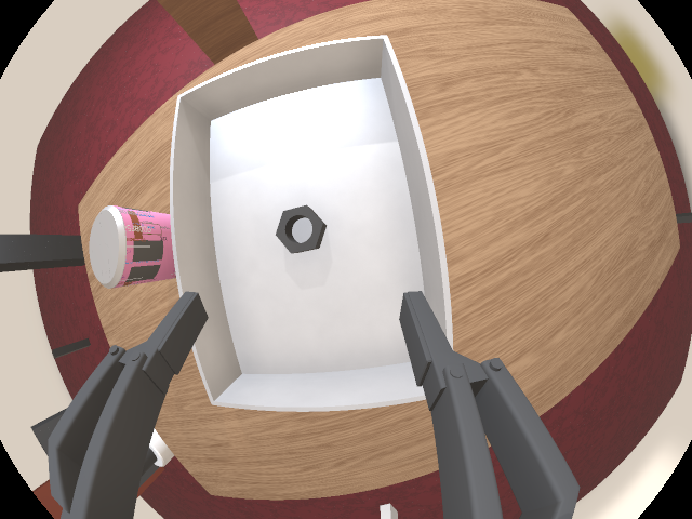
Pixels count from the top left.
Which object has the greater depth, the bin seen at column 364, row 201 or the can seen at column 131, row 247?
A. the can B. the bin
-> B
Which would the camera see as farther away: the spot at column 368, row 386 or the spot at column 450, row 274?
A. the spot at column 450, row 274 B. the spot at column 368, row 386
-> A
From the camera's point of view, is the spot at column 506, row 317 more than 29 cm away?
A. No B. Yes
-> A
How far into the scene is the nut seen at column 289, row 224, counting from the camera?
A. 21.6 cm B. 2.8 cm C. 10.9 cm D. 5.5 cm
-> A
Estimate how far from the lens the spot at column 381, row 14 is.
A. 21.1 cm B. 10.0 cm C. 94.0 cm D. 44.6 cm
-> A
